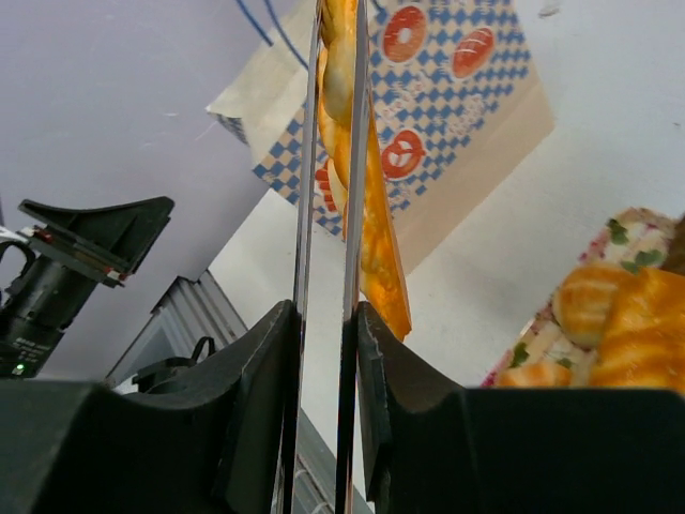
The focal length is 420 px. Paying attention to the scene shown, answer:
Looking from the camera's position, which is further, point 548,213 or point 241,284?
point 241,284

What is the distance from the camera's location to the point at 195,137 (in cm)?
71.0

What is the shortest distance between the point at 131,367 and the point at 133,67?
552mm

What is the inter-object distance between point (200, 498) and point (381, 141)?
1.226 feet

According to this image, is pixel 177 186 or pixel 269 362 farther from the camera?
pixel 177 186

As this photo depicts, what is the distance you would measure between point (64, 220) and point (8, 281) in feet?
1.380

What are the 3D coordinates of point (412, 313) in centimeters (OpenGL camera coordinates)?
(8.7, -6.3, -52.7)

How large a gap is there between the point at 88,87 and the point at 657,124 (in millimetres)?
725

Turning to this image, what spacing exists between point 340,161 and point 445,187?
13.62 inches

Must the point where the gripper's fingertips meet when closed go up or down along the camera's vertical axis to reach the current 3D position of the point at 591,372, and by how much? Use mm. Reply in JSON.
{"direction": "down", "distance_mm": 67}

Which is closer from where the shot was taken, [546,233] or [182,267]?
[546,233]

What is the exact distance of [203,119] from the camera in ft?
2.307

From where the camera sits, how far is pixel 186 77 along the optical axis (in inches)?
25.78

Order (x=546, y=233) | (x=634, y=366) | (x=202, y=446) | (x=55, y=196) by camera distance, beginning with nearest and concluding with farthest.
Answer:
1. (x=202, y=446)
2. (x=634, y=366)
3. (x=546, y=233)
4. (x=55, y=196)

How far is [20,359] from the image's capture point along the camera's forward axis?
0.371 metres

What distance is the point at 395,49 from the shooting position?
0.357 meters

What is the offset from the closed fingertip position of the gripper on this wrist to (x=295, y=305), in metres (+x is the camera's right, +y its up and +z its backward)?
(-0.009, 0.002, 0.009)

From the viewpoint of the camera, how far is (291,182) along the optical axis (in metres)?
0.378

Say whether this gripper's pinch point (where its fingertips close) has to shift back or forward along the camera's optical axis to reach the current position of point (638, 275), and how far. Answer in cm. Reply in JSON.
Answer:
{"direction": "forward", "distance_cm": 17.0}

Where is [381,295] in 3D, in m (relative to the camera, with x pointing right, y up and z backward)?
(0.016, -0.013, -0.178)

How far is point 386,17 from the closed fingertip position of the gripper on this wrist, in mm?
293

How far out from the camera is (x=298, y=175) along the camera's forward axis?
37.8 cm

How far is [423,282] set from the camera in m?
0.536

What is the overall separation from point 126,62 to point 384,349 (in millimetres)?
674

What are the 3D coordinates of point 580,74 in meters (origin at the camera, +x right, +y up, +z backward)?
(0.300, 0.238, -0.523)

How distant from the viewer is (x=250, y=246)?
2.501 feet

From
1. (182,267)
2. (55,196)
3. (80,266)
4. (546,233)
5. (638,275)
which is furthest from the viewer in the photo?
(182,267)
